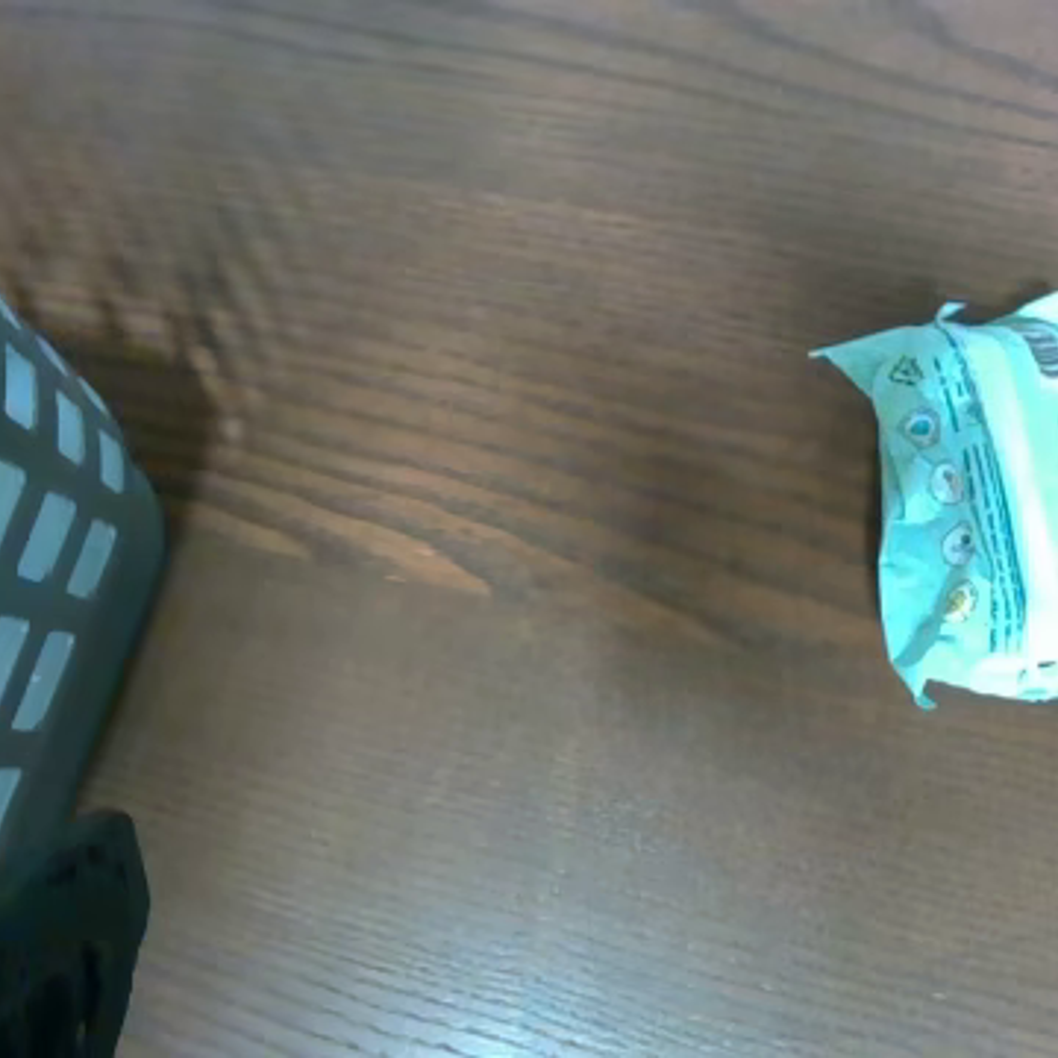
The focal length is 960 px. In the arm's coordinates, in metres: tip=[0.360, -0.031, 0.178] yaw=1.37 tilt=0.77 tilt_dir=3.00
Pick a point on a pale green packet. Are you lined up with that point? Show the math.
Pale green packet: pixel (1015, 621)
Where the gripper would land if it went straight down: (636, 850)
Gap right in the image ≈ 0.100 m
Gap up in the image ≈ 0.057 m
Image right, in the arm's axes = (cos(yaw), sin(yaw)) = (cos(1.37), sin(1.37)) = (0.199, 0.980)
Image up, in the arm's axes = (-sin(yaw), cos(yaw)) = (-0.980, 0.199)
Move = gap right × image right + gap up × image up = 0.100 × (0.199, 0.980) + 0.057 × (-0.980, 0.199) = (-0.036, 0.109) m
Goal = tip + move = (0.360, -0.031) + (-0.036, 0.109) = (0.324, 0.078) m
Distance to move = √((-0.036)² + 0.109²) = 0.115 m
Lined up (within 0.02 m)? 0.115 ≥ 0.02, so no
